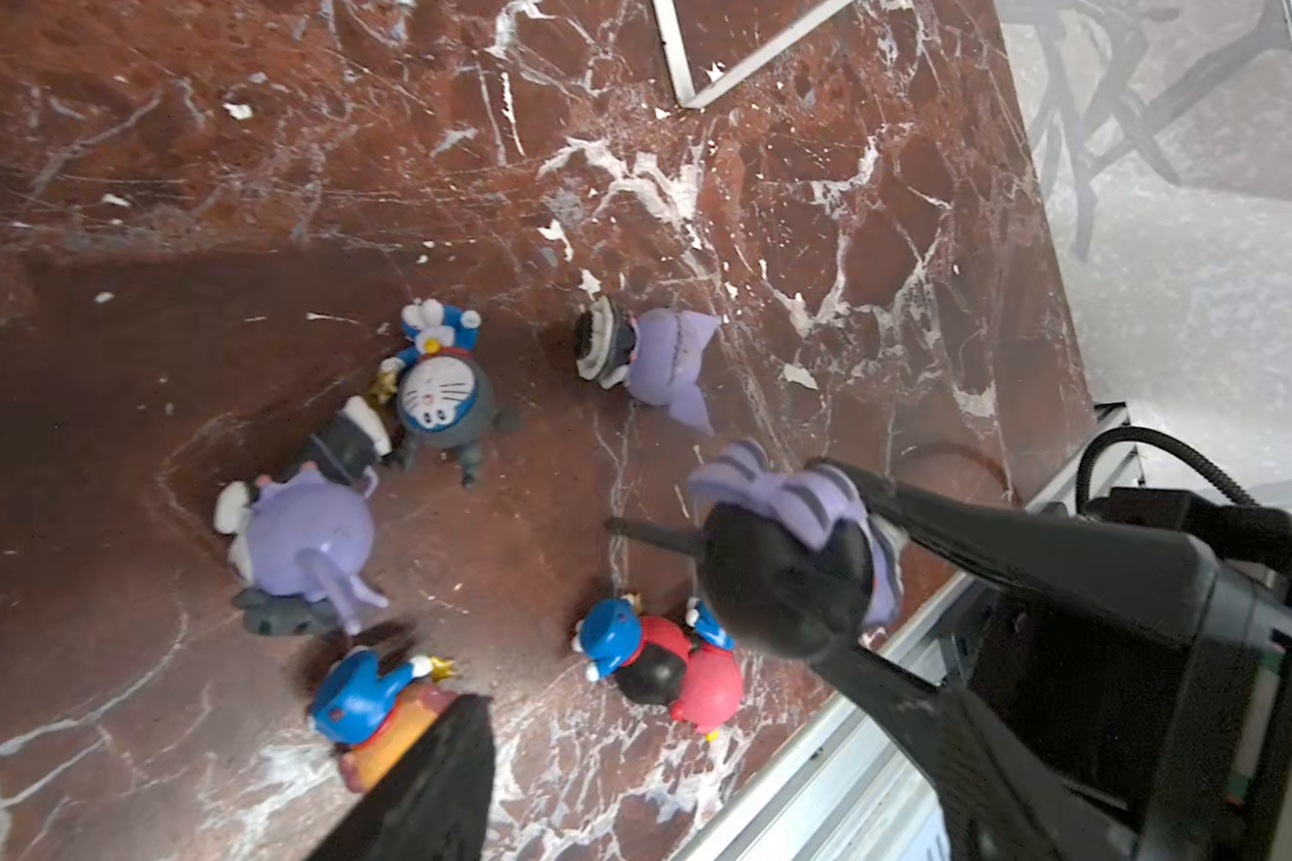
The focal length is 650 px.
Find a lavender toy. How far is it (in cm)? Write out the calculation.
Location: (644, 352)
Edge pixels: (576, 352), (699, 373)
Span in the image = sqrt((699 - 576)**2 + (373 - 352)**2) = 125 px
Actual span ~ 4.9 cm
Distance = focal length * actual span / span in the image = 650 * 4.9 / 125 = 25.5 cm
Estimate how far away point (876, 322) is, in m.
0.411
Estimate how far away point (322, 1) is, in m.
0.223
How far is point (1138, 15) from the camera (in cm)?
60.3
